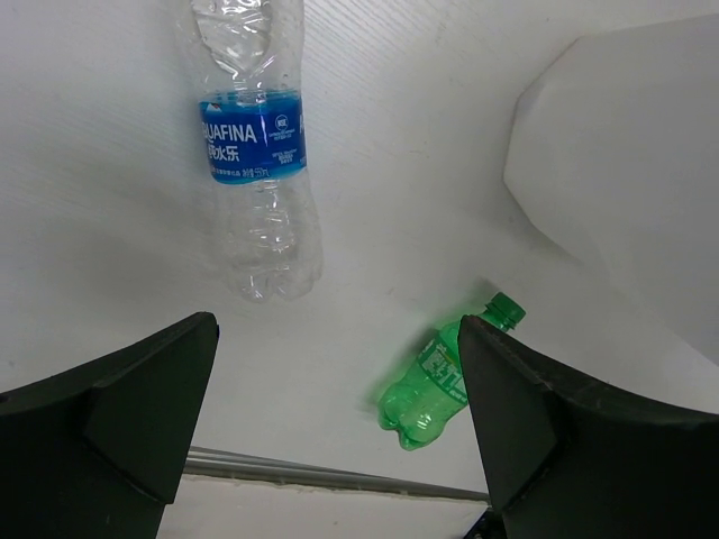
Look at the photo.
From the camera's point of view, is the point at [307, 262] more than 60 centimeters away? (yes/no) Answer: no
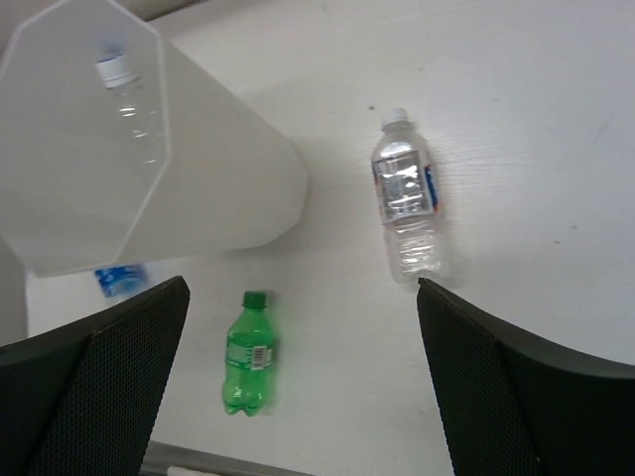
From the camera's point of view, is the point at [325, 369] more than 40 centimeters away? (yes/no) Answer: yes
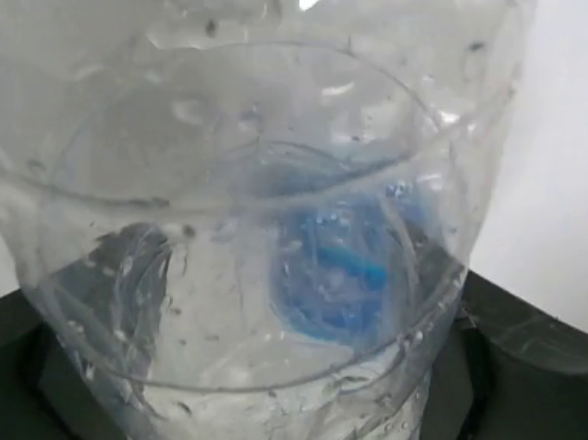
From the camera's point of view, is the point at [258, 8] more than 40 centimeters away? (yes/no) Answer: no
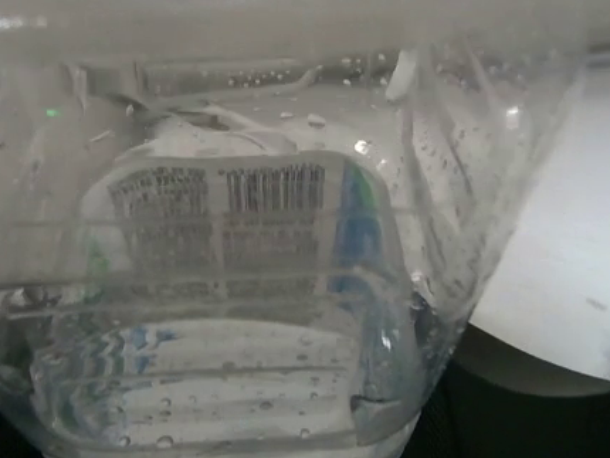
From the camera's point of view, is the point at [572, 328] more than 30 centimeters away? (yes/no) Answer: yes
